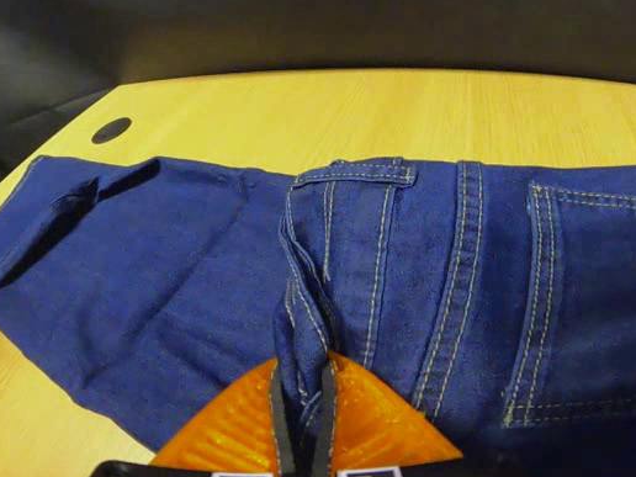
Input: Which sits further from the lens, the spot at pixel column 256, row 130 or the spot at pixel column 58, row 441?
A) the spot at pixel column 256, row 130
B) the spot at pixel column 58, row 441
Output: A
Input: Which sits closer to the camera, the spot at pixel column 613, row 367 or the table at pixel column 454, row 109, in this frame?
A) the table at pixel column 454, row 109
B) the spot at pixel column 613, row 367
Output: B
Input: The spot at pixel column 545, row 418 is how far from the camera?
A) 12.2 centimeters
B) 20.4 centimeters
Output: A
